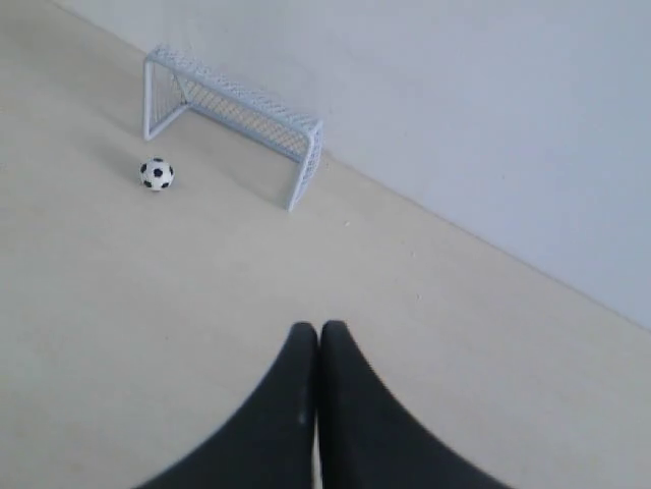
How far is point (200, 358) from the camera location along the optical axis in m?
0.474

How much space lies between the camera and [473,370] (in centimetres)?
54.8

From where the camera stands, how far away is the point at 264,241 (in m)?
0.581

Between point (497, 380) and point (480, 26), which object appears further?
point (497, 380)

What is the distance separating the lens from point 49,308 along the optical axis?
0.466m

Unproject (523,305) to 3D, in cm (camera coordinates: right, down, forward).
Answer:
(24.8, 10.1, 62.8)

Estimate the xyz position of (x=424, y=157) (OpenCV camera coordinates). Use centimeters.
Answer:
(12.6, -8.4, 63.0)

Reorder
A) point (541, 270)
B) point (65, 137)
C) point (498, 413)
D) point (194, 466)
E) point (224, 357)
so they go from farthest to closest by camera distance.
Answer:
point (541, 270), point (65, 137), point (498, 413), point (224, 357), point (194, 466)

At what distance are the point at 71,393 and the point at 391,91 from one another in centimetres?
44.8

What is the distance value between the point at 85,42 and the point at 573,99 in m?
0.638

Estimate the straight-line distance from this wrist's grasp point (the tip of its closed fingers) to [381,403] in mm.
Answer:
40

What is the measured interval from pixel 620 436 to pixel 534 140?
333 millimetres

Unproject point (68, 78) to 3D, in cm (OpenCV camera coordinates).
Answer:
(-33.5, -19.0, 66.3)

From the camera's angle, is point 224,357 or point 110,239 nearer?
point 224,357

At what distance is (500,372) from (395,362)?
0.409ft

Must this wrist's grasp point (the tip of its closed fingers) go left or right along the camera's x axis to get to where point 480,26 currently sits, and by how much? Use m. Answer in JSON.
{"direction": "right", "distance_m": 0.154}

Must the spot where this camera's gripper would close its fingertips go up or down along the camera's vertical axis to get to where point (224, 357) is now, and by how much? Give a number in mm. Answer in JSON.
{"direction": "down", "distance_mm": 95}

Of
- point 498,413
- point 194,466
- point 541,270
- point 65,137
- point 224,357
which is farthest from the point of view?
point 541,270

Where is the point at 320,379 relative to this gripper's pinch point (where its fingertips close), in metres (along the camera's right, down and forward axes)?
(0.000, -0.003, -0.026)

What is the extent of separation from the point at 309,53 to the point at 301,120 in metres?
0.123

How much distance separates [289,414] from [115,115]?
64.6 centimetres

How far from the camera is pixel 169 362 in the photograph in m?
0.464

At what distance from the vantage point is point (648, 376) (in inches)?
23.99

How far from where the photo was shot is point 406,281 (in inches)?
23.67

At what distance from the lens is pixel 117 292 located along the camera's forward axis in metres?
0.493

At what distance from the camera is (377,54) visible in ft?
1.858

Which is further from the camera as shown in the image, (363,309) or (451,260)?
(451,260)
